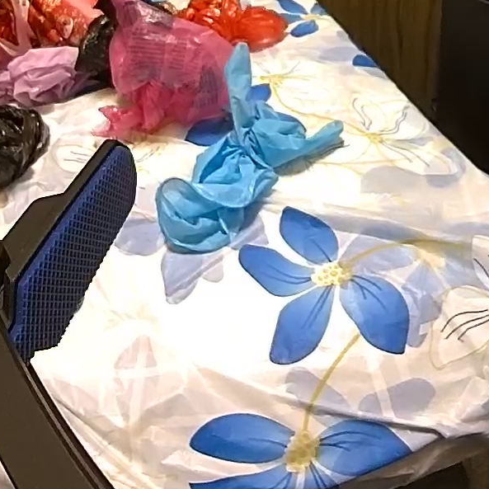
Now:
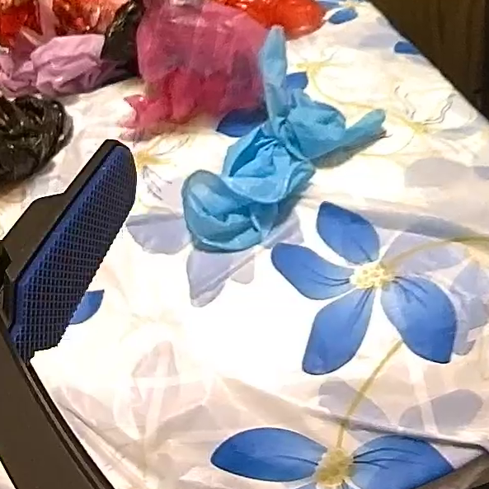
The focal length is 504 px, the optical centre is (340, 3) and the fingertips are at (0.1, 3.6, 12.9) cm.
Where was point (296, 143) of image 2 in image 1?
[259, 152]
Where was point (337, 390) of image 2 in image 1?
[302, 378]
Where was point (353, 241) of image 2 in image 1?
[313, 243]
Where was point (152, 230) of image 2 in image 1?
[128, 233]
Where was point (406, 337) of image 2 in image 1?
[363, 330]
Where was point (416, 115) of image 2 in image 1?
[372, 126]
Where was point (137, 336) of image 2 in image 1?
[117, 330]
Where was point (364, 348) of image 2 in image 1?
[326, 340]
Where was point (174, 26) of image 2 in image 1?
[146, 43]
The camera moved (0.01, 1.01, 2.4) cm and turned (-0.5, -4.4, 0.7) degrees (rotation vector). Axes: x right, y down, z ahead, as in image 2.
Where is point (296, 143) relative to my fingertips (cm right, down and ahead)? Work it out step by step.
Match in image 1: (259, 152)
Lens distortion: small
Without the rotation = (259, 152) rotated by (0.5, 4.4, -0.7) degrees = (300, 147)
Parallax in x = 300 - 296 = 4 px, too small to triangulate
Depth ~ 30.9 cm
Right of the camera ~ -2.8 cm
Down from the camera ~ 8.8 cm
Offset = (right, down, depth) - fingertips = (-2.8, 8.8, 30.9) - (0.1, 3.6, 12.9) = (-2.9, 5.2, 18.0) cm
Is that point where the fingertips would close? no
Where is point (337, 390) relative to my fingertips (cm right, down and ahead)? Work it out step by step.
Match in image 1: (302, 378)
Lens distortion: large, but it has little effect on this depth
Without the rotation = (302, 378) rotated by (0.5, 4.4, -0.7) degrees = (345, 370)
Parallax in y = 370 - 390 = -20 px
Pixels from centre = 370 - 3 = 367 px
Depth = (focal length * move down - pixels from centre * move ahead) / parallax = (504 * 1.01 - 367 * 2.4) / (-20) = (509.04 - 880.8) / (-20) = -371.76 / (-20) = 18.6 cm
Right of the camera ~ -0.2 cm
Down from the camera ~ 18.3 cm
Offset = (right, down, depth) - fingertips = (-0.2, 18.3, 18.6) - (0.1, 3.6, 12.9) = (-0.3, 14.7, 5.7) cm
Is that point where the fingertips would close? no
